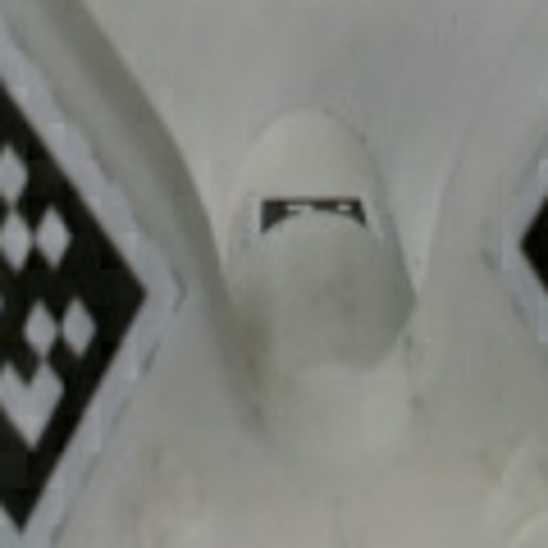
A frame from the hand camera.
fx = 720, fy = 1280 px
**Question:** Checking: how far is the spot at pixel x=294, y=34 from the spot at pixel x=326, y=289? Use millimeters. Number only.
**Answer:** 73

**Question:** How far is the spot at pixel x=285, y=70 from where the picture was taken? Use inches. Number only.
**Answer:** 6.9

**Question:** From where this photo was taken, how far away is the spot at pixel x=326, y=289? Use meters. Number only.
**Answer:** 0.109

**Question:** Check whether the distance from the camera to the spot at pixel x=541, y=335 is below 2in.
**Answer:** no

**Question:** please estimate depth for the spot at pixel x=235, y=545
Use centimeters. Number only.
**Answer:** 7.3

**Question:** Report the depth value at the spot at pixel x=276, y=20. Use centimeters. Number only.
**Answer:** 17.3

